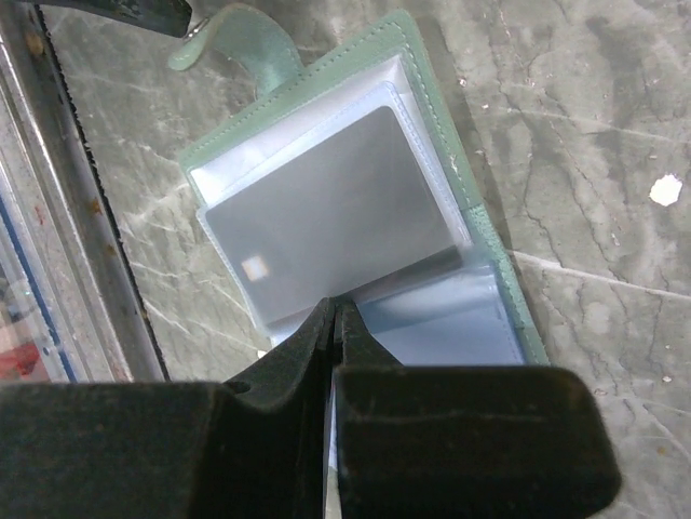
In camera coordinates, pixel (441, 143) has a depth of 119mm.
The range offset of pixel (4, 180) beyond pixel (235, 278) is 71mm.
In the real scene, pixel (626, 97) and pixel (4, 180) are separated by 301mm, point to point.
